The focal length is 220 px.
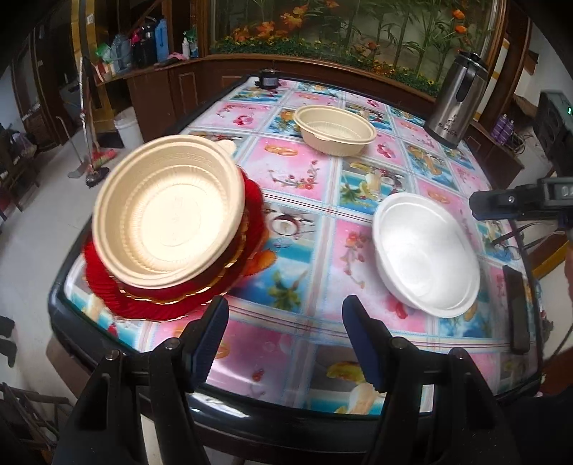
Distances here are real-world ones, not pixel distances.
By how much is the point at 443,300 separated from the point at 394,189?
0.197 meters

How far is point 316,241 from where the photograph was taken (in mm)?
250

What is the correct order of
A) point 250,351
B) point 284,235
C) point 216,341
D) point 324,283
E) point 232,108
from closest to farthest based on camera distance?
point 216,341 → point 250,351 → point 324,283 → point 284,235 → point 232,108

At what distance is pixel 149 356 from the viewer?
0.065 meters

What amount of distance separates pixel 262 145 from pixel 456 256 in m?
0.338

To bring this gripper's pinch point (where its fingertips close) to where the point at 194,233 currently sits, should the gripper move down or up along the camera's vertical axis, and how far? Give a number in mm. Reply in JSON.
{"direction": "up", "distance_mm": 43}

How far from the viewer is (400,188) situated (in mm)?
324

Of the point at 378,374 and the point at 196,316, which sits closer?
the point at 378,374

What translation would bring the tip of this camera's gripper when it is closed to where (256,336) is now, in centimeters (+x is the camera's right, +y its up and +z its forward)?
(-2.6, -5.1, 5.4)

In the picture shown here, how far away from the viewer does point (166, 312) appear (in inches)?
6.00

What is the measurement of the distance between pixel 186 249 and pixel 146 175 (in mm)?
95

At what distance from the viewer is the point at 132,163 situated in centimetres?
17.3

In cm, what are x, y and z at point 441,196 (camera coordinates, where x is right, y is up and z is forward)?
(29.1, 8.4, 33.0)

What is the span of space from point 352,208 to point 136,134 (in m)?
1.966

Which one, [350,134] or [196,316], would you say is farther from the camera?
[350,134]

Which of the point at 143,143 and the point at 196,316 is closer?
the point at 196,316

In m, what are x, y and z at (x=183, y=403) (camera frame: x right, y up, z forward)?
(-0.030, -0.048, 0.047)

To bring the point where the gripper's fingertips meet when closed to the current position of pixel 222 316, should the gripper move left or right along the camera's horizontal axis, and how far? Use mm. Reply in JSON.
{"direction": "left", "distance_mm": 32}

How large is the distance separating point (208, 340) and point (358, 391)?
0.156m

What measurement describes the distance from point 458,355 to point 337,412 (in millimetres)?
143

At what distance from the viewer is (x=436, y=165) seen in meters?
0.393

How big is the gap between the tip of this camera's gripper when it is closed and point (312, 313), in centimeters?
8.3

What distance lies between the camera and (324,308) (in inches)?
8.10

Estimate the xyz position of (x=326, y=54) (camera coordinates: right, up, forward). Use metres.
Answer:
(0.242, 1.119, 0.950)

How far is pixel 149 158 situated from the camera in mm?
183

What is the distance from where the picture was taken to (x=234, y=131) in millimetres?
371

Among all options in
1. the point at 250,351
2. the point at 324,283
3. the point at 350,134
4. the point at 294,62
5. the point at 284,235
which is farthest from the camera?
the point at 294,62
